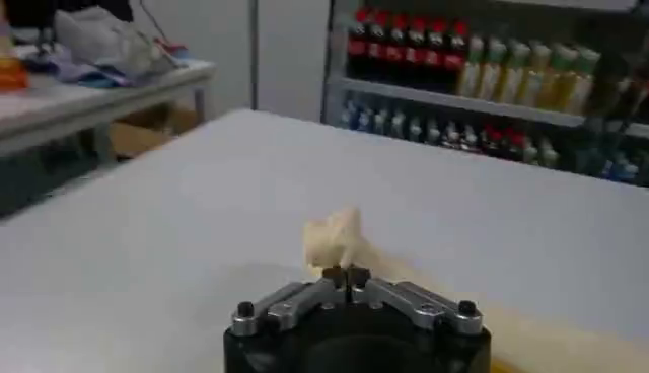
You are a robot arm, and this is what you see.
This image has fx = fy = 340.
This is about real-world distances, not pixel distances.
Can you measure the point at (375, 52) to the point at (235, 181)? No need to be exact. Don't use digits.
one hundred centimetres
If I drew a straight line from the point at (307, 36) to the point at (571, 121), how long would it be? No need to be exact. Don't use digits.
one hundred thirty-three centimetres
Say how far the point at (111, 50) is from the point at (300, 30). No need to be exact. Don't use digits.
one hundred thirty centimetres
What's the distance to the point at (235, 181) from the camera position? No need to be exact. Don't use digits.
forty-three centimetres
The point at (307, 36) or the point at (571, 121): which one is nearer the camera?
the point at (571, 121)
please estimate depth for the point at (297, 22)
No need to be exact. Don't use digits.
one hundred eighty-three centimetres
